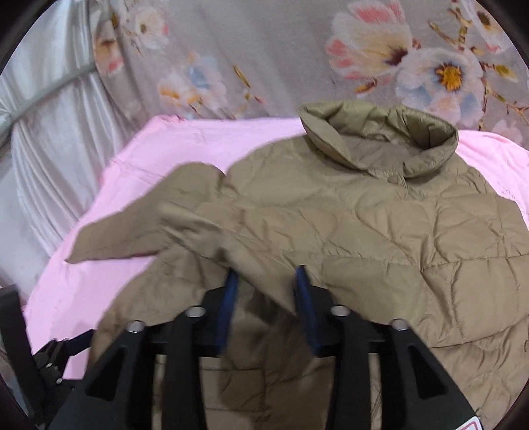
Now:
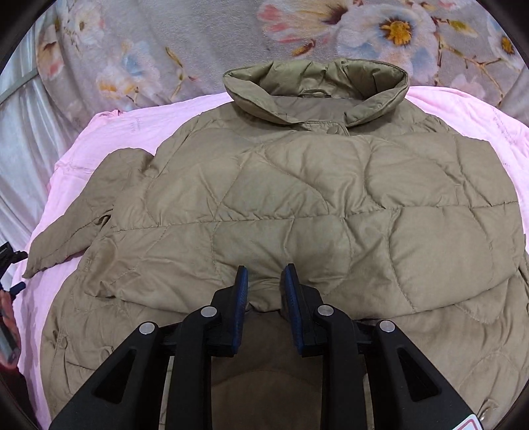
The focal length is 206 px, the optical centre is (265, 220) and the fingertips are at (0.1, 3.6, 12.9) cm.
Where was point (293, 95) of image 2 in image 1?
[358, 136]
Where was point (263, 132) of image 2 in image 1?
[335, 172]
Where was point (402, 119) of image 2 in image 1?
[448, 171]
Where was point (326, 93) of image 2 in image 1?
[386, 138]
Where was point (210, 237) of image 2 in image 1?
[320, 266]
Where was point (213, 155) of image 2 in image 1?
[292, 187]
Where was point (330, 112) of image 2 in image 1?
[389, 159]
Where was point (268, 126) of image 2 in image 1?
[339, 167]
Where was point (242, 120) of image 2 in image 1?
[315, 156]
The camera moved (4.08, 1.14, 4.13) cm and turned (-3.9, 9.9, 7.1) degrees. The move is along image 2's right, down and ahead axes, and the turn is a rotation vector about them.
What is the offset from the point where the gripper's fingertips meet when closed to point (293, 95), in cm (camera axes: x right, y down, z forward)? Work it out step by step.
Same point in image 1: (358, 136)
Lens distortion: too large to triangulate
Estimated depth ≈ 26.6 cm
Right of the camera ≈ 4.3 cm
Down from the camera ≈ -18.6 cm
Offset = (right, down, depth) - fingertips = (4.3, -18.6, 26.6) - (0.1, 3.6, 12.9) = (4.2, -22.2, 13.7) cm
Would closing now pinch that exact spot? no
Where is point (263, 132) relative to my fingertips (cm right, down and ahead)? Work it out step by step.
Same point in image 1: (335, 172)
Lens distortion: too large to triangulate
Estimated depth ≈ 21.3 cm
Right of the camera ≈ -0.2 cm
Down from the camera ≈ -9.7 cm
Offset = (right, down, depth) - fingertips = (-0.2, -9.7, 21.3) - (0.1, 3.6, 12.9) = (-0.3, -13.3, 8.4) cm
Would closing now pinch that exact spot? no
